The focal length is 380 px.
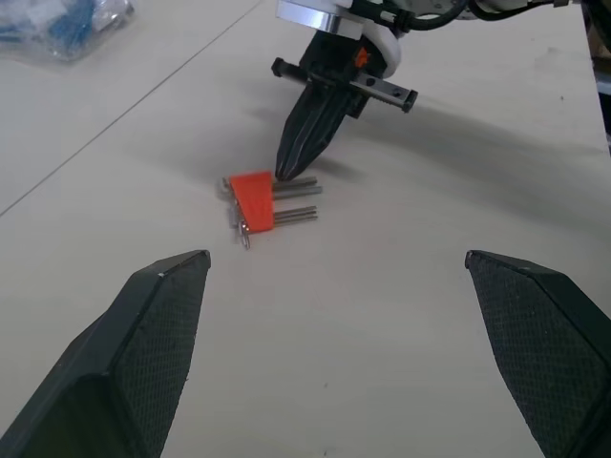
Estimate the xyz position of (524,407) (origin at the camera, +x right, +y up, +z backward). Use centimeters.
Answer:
(4.5, -3.7, -7.8)

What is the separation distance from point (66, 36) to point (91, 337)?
1.384ft

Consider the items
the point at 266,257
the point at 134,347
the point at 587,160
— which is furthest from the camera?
the point at 587,160

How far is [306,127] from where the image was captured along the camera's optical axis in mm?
250

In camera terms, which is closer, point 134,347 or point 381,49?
point 134,347

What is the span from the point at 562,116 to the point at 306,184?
248 millimetres

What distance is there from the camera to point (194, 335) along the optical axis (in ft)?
0.305

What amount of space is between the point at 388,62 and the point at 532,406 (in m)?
0.228

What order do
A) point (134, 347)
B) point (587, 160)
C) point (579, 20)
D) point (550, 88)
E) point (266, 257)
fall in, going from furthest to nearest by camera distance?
point (579, 20), point (550, 88), point (587, 160), point (266, 257), point (134, 347)

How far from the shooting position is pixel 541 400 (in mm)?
72

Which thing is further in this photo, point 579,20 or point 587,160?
point 579,20

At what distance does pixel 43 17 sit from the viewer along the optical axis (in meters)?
0.375

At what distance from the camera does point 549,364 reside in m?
0.070

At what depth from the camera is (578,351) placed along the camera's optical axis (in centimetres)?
6.3

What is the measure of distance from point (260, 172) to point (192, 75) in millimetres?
169

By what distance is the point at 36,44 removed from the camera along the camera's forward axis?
37.7cm

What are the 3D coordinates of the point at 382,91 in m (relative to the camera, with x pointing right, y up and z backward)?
(0.048, 0.088, -0.236)

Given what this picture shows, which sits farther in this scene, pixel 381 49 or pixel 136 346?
pixel 381 49

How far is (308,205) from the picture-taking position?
253 millimetres

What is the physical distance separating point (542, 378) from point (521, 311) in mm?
14

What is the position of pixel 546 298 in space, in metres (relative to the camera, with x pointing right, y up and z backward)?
(0.046, -0.013, -0.071)

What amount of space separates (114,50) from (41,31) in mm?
65

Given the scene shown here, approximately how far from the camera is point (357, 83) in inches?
9.39
